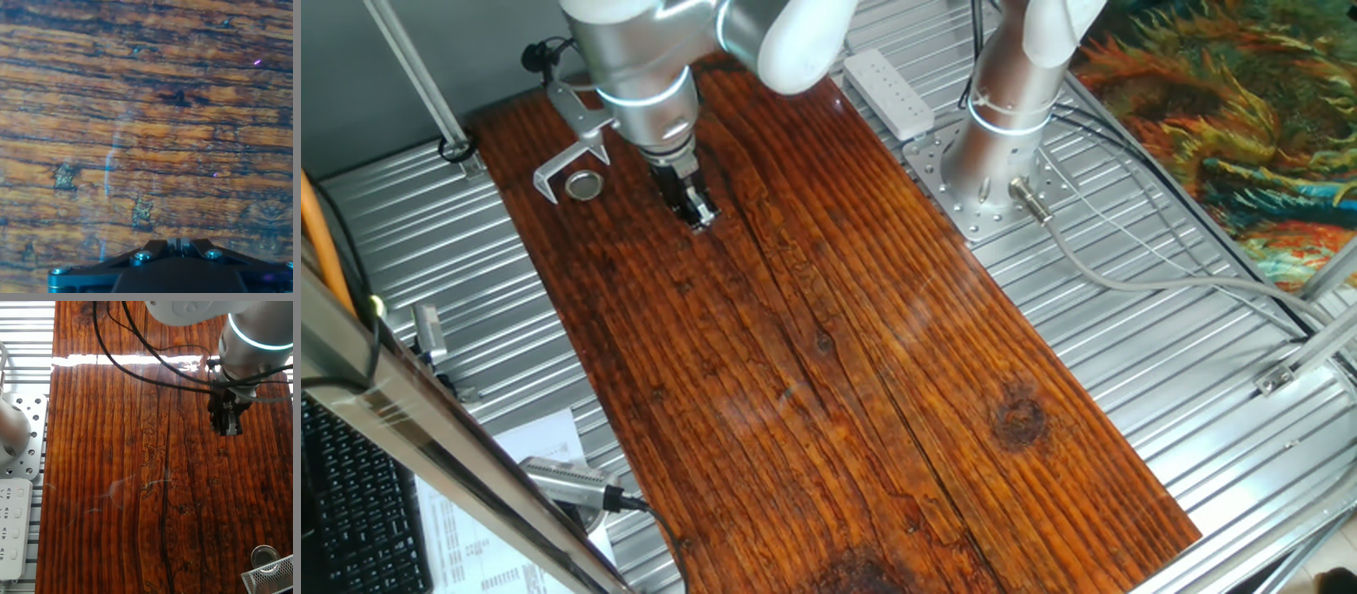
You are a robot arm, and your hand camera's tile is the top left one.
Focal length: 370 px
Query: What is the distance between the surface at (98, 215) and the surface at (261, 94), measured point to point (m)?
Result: 0.189 meters
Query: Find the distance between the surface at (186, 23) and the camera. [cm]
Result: 32.5 centimeters
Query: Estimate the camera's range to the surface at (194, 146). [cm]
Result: 33.9 centimeters
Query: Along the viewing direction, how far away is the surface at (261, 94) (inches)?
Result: 13.1 inches
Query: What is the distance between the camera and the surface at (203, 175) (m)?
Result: 0.342 meters
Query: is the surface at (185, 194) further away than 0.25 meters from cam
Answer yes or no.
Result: yes
